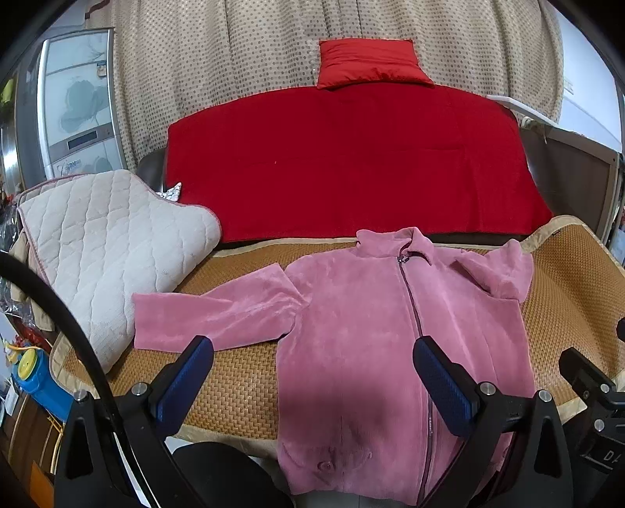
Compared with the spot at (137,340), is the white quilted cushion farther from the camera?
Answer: Yes.
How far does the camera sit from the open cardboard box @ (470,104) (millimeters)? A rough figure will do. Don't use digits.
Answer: Not found.
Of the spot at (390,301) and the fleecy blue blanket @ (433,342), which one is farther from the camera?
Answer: No fleecy blue blanket visible.
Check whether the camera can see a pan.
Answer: No.
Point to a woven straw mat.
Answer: (234,386)
